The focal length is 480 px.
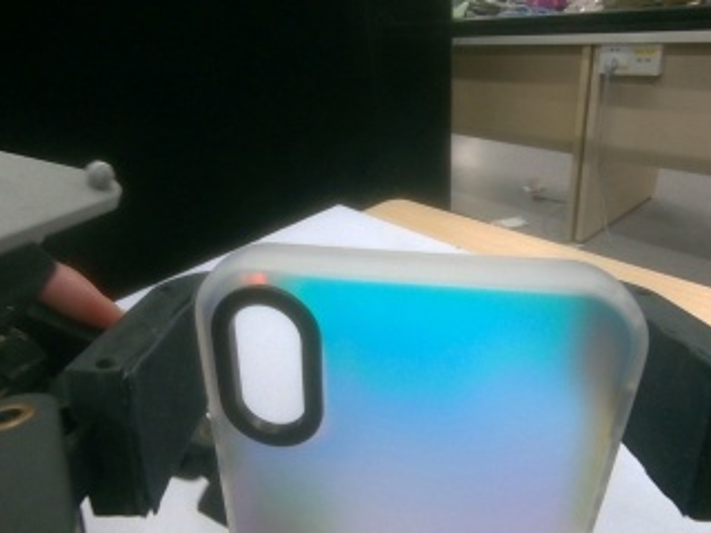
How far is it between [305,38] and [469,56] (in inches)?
32.76

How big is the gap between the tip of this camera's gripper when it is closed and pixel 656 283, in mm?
413

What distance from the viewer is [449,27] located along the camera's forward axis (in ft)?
4.040

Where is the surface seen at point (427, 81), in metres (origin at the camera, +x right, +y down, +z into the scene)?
(0.200, -0.514, 1.337)

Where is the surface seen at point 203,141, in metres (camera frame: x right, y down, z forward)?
(-0.317, -0.261, 1.003)

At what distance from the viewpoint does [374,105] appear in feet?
4.733

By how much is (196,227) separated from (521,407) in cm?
102.0

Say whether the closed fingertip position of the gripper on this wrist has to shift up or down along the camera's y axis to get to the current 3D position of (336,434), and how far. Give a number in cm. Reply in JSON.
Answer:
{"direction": "down", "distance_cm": 2.0}

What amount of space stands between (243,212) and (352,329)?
1.093m

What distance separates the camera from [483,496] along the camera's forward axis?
80 mm

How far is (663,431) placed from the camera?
0.079 metres

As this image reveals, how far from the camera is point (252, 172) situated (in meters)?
1.126

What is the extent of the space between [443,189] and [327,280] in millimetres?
1439

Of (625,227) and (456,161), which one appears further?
(456,161)

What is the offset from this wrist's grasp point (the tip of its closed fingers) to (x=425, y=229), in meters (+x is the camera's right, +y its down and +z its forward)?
(0.074, -0.050, 0.455)

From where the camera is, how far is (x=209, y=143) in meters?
1.017

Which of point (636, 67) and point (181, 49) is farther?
point (636, 67)

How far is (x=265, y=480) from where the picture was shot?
0.081 metres

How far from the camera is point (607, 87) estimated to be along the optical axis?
147.5 centimetres

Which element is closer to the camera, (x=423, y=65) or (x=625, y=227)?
(x=423, y=65)

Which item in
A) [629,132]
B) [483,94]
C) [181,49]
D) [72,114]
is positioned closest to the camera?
[72,114]

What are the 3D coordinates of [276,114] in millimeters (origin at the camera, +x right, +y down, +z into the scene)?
(-189, -365, 1157)

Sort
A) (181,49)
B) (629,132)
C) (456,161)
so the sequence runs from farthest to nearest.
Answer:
(456,161) > (629,132) > (181,49)

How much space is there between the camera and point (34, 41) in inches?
28.80

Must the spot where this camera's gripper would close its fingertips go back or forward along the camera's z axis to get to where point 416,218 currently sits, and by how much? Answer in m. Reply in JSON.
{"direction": "forward", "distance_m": 0.488}

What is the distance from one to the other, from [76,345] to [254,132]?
1.037 meters
